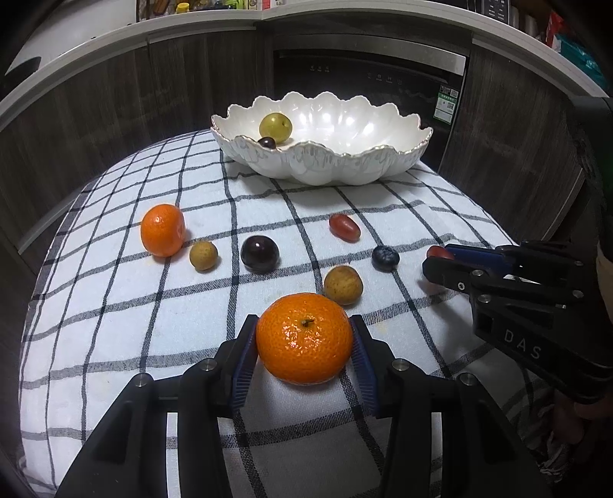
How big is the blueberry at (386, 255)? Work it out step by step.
Actual size ≈ 1.9 cm
Edges: (383, 271), (388, 246)
Apparent size = √((388 - 383)² + (271 - 246)²) = 25 px
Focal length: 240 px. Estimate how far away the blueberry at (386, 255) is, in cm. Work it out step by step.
Distance from the camera = focal length · actual size / apparent size = 240 · 1.9 / 25 = 18.2 cm
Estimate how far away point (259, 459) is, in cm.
8.9
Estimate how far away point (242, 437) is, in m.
0.097
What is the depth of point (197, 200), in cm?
23.7
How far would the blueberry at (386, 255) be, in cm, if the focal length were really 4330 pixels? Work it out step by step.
Distance from the camera = focal length · actual size / apparent size = 4330 · 1.9 / 25 = 329.1 cm
